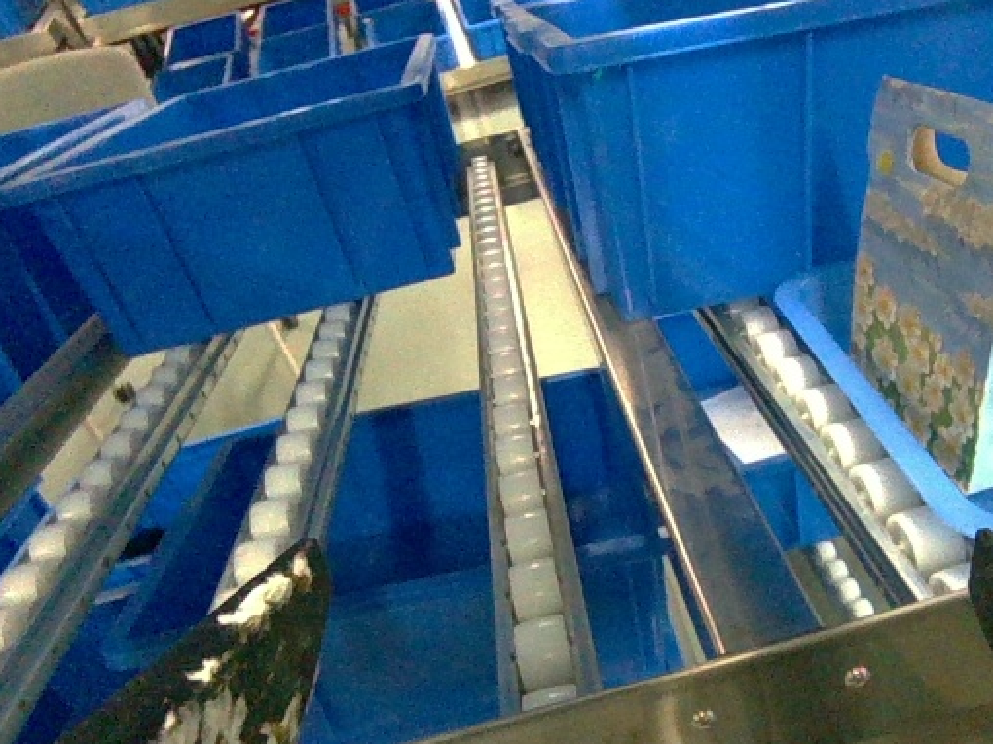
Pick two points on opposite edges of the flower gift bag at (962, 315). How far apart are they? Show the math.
Actual size ≈ 16.7 cm
Endpoints: (940, 91), (980, 490)
Size in pixels = √((980 − 940)² + (490 − 91)²) = 401 px
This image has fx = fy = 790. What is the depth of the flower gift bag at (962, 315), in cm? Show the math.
Distance from the camera = focal length × actual size / size in pixels = 790 × 16.7 / 401 = 32.9 cm
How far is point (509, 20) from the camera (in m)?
0.60
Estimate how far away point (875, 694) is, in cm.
28.1
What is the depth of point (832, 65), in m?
0.43
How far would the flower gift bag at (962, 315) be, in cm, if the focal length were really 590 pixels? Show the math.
Distance from the camera = focal length × actual size / size in pixels = 590 × 16.7 / 401 = 24.6 cm
